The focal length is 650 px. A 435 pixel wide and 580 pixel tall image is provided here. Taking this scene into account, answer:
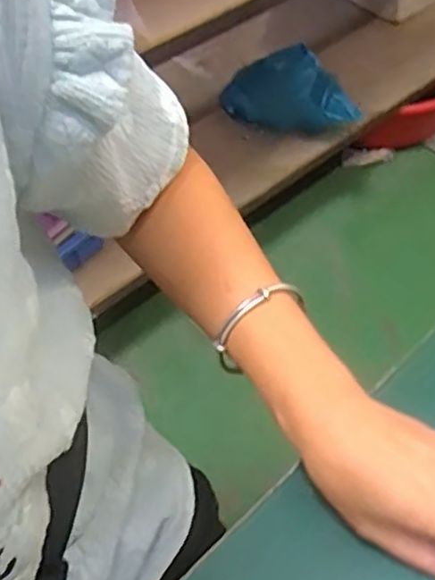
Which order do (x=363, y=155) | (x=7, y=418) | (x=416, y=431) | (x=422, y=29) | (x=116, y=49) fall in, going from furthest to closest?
(x=363, y=155) > (x=422, y=29) > (x=416, y=431) > (x=116, y=49) > (x=7, y=418)

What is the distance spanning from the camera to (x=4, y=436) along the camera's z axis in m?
0.221

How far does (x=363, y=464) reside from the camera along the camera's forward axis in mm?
317

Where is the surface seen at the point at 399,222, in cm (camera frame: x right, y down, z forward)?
(38.1, -14.2, 134.3)

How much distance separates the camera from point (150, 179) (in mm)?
362

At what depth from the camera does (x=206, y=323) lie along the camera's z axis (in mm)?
387

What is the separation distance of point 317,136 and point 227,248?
36.74 inches

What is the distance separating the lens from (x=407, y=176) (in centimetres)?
147.1

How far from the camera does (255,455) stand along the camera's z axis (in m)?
1.288

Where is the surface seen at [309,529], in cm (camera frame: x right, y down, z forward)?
(5.0, 12.9, 34.7)

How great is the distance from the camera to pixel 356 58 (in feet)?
4.968

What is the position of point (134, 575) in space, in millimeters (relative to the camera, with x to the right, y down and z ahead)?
(-52, 180, 416)

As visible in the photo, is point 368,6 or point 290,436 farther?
point 368,6

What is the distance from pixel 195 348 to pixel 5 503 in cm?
112.5

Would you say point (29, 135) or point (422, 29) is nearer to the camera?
point (29, 135)

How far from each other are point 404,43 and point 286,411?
4.239 feet

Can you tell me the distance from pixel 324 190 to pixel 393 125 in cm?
25.1

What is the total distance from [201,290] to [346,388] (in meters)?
0.102

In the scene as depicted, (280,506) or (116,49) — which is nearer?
(116,49)

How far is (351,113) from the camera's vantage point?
1.231 m

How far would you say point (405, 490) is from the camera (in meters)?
0.307

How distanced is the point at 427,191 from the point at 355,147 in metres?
0.216

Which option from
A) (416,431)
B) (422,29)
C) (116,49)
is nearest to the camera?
(116,49)
